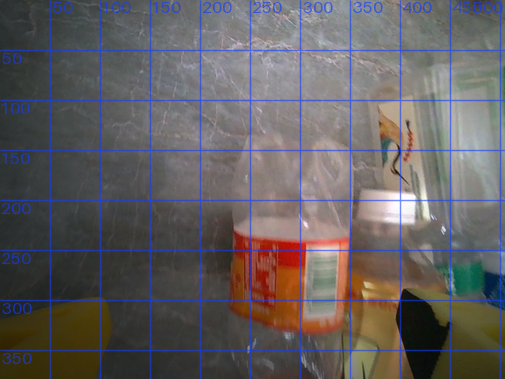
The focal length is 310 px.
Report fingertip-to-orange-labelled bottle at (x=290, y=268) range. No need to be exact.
4 cm
